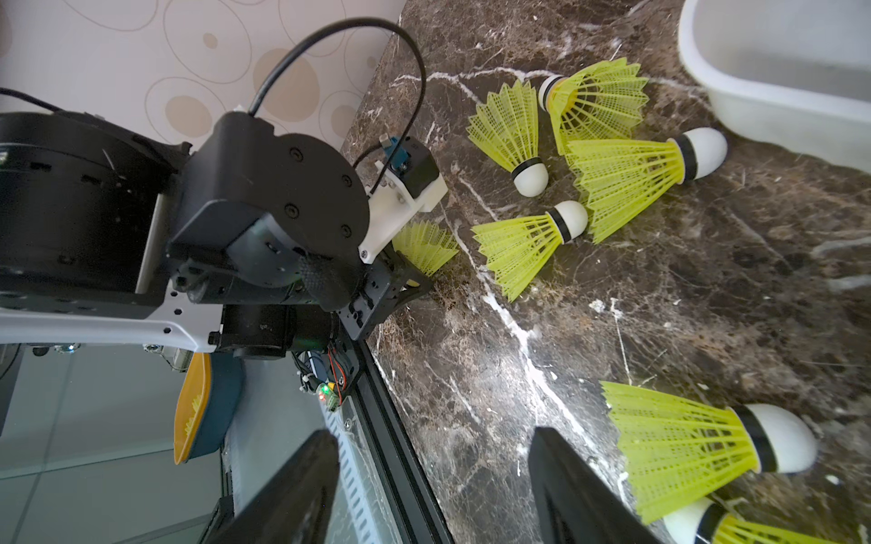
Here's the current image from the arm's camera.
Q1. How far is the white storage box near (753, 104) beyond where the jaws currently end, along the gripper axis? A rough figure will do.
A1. Approx. 9 cm.

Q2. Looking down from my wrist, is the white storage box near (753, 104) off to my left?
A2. No

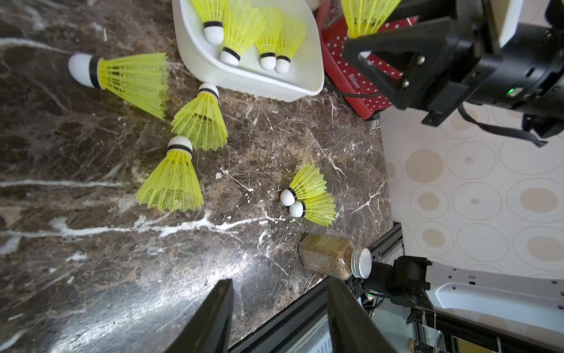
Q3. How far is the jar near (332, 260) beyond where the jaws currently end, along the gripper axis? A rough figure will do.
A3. Approx. 16 cm.

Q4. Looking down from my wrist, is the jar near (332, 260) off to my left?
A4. No

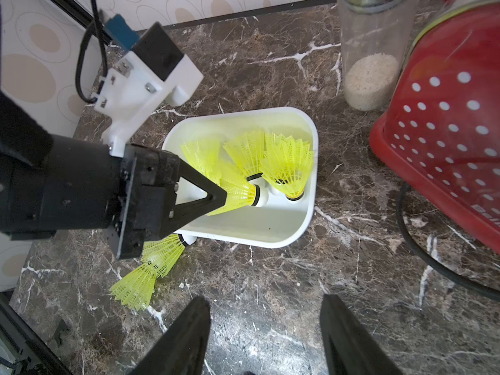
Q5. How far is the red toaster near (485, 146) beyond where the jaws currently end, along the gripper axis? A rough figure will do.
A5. Approx. 6 cm.

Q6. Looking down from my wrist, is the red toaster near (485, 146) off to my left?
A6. No

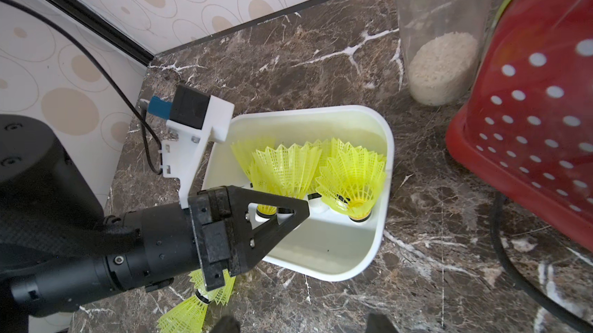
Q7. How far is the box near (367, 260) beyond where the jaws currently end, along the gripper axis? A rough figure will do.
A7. Approx. 9 cm.

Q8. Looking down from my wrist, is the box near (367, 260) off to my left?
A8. No

